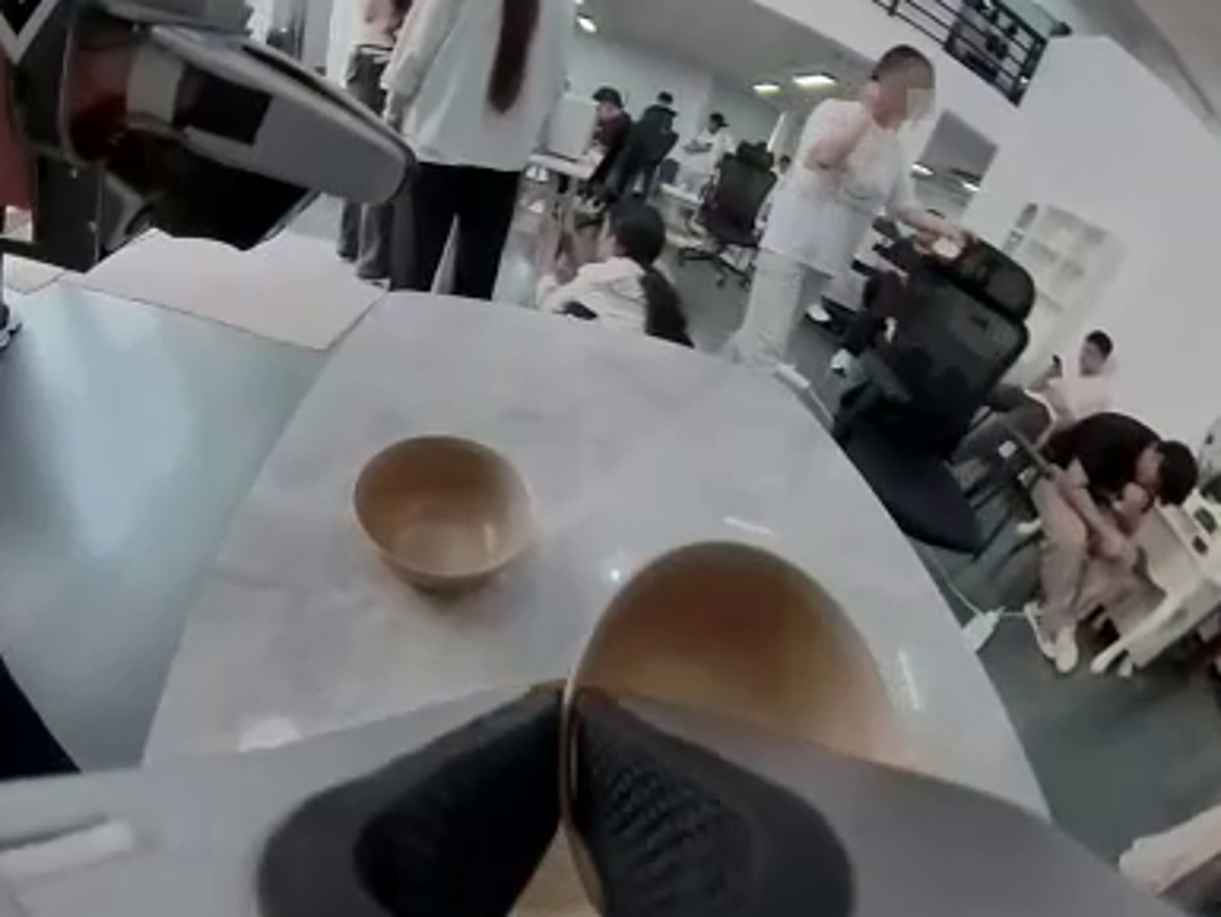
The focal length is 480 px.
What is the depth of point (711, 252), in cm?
446.4
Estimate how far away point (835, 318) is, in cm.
372.6
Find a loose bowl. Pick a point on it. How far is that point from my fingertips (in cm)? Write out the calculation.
Where the fingertips would meet: pixel (538, 678), depth ~ 10.7 cm
Loose bowl: pixel (442, 512), depth ~ 34.4 cm
Ahead = object depth - fingertip depth = 34.4 - 10.7 = 23.7 cm
Right of the fingertips ~ -8.6 cm
Down from the fingertips ~ -1.0 cm
Total distance = sqrt(ahead**2 + right**2 + down**2) = sqrt(23.7**2 + (-8.6)**2 + (-1.0)**2) = 25.2 cm
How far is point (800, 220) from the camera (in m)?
1.50
